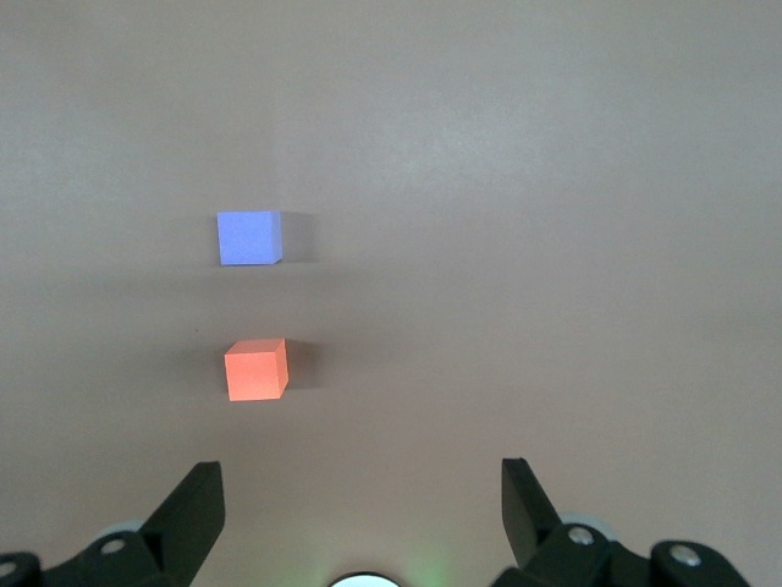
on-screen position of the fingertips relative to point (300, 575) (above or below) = above
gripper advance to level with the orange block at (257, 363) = 15.8 inches
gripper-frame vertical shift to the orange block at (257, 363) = down: 2.7 inches
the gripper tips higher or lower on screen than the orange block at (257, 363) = lower
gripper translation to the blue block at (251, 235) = left: 5.9 inches, up: 3.3 inches, forward: 15.3 inches
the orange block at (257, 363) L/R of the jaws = left
